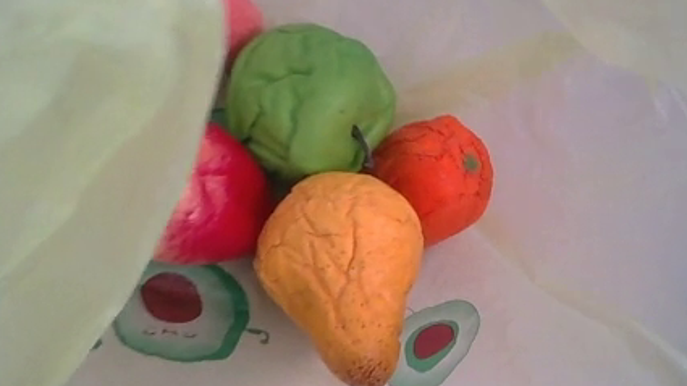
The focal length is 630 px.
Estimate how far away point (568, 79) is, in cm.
39.1
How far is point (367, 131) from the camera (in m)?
0.275
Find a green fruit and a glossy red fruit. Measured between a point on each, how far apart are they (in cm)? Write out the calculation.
Green fruit: pixel (304, 83), depth ≈ 25.3 cm
Glossy red fruit: pixel (215, 225), depth ≈ 24.1 cm
Difference across the image ≈ 6.6 cm
Depth difference = 25.3 - 24.1 = 1.2 cm
Total distance = √(difference across the image² + depth difference²) = √(6.6² + 1.2²) = 6.7 cm
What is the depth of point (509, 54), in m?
0.393
